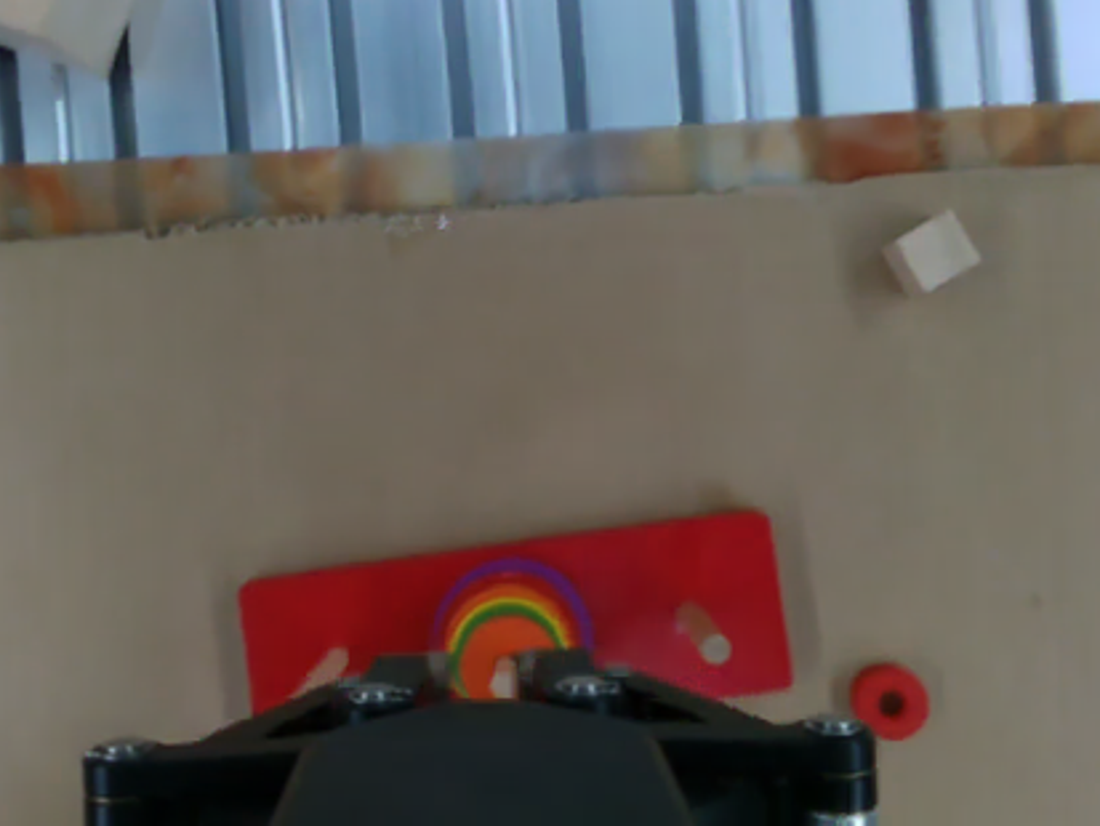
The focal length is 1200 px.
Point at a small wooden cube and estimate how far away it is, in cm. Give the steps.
Location: (936, 254)
Endpoints: (898, 275), (966, 233)
Size in pixels = √((966 - 898)² + (275 - 233)²) = 80 px
Physical size ≈ 2.5 cm
Distance from the camera = focal length × physical size / size in pixels = 1200 × 2.5 / 80 = 37.5 cm
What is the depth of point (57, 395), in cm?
42.2
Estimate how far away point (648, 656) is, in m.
0.40
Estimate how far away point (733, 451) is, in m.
0.41
